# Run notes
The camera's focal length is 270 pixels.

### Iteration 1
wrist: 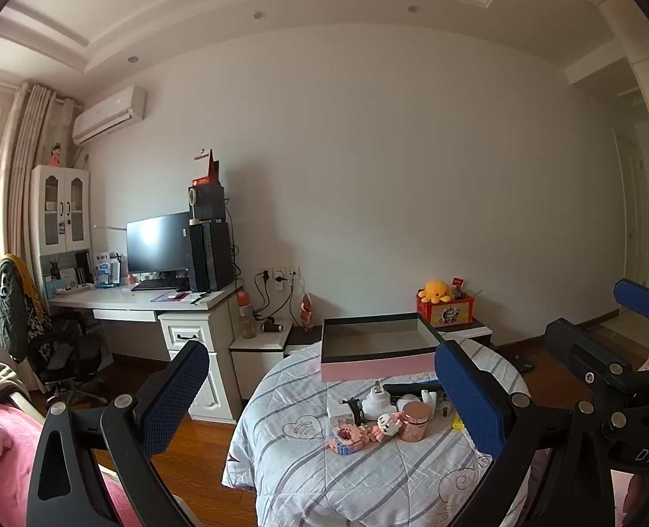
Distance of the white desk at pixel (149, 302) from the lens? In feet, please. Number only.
4.0
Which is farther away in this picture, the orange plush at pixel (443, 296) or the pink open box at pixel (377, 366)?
orange plush

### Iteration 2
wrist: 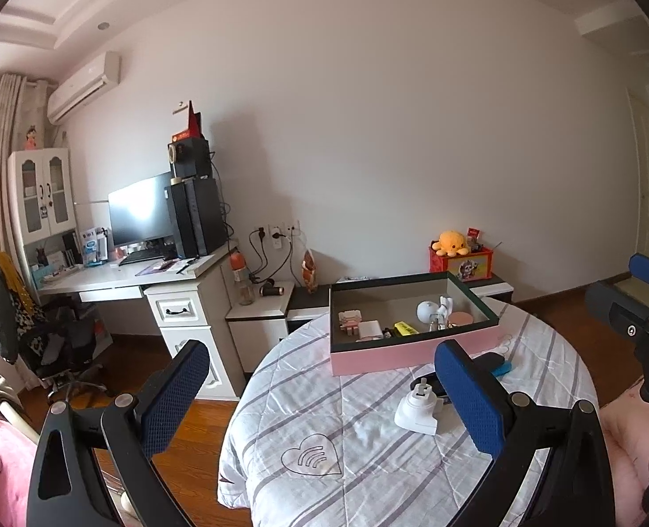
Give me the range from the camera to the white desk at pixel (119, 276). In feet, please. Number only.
3.6
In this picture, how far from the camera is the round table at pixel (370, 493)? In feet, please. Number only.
0.6
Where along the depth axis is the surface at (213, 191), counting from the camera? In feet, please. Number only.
4.3

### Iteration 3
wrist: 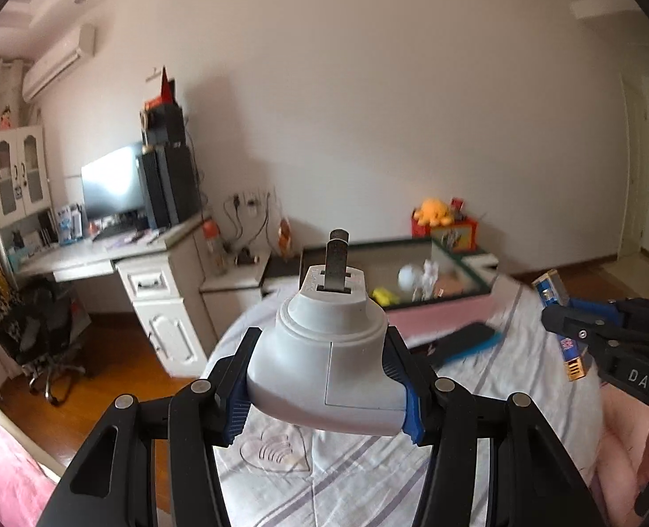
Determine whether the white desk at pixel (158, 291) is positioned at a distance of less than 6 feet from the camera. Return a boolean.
true
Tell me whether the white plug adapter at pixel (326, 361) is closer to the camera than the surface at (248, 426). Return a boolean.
true

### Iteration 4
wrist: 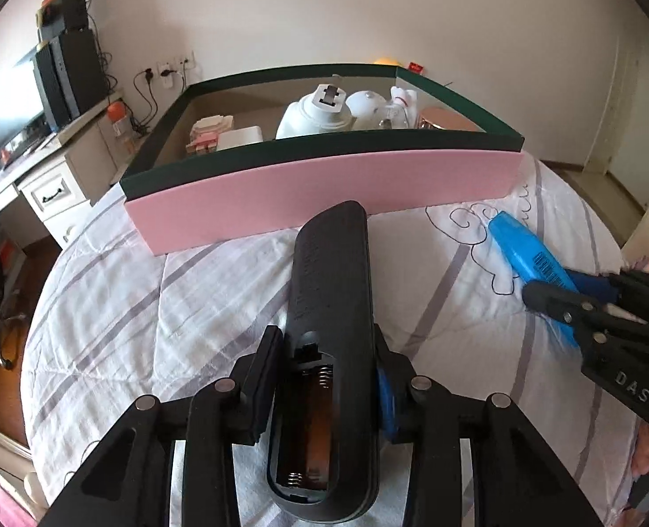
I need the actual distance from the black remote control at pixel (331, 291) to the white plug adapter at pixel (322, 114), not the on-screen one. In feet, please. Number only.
0.4
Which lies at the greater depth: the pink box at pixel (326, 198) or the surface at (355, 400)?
pink box at pixel (326, 198)
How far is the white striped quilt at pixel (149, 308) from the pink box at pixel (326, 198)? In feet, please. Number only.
0.4
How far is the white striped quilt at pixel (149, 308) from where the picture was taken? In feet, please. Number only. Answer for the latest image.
0.4

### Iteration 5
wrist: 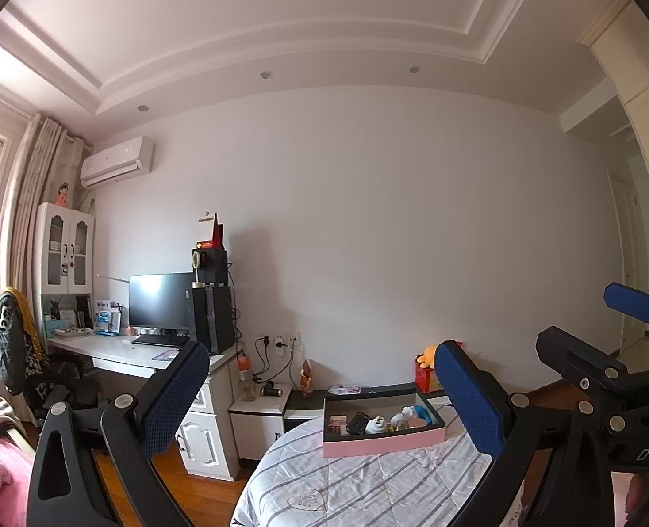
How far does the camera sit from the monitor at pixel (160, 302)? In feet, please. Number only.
5.0
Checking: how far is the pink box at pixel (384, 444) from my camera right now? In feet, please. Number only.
1.6
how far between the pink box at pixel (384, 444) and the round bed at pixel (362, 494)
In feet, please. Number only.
0.5
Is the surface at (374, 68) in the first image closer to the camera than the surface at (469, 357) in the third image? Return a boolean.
false
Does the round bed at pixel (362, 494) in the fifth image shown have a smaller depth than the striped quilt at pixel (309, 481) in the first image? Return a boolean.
false
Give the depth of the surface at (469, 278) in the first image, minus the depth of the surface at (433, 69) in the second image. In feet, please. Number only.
1.5
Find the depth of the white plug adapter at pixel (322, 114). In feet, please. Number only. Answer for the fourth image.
0.5
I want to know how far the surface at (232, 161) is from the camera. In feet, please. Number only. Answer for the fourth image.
0.4
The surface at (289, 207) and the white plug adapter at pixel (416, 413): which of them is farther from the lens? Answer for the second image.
surface at (289, 207)
